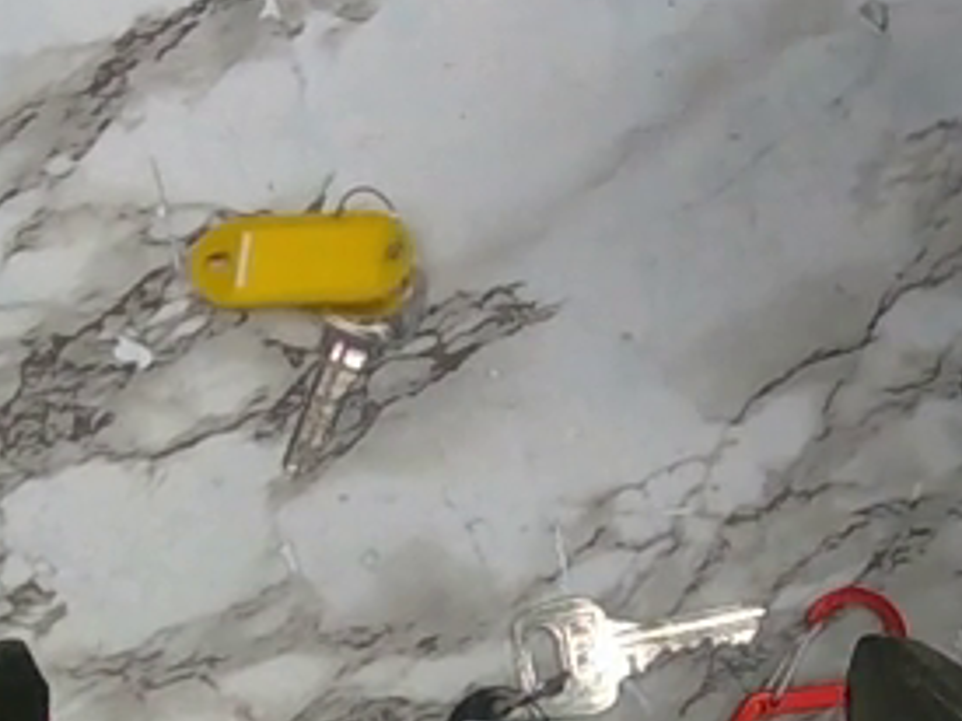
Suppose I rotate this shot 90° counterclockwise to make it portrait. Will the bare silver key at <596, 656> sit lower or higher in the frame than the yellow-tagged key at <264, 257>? higher
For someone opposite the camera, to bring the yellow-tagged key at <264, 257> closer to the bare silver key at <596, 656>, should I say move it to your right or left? left
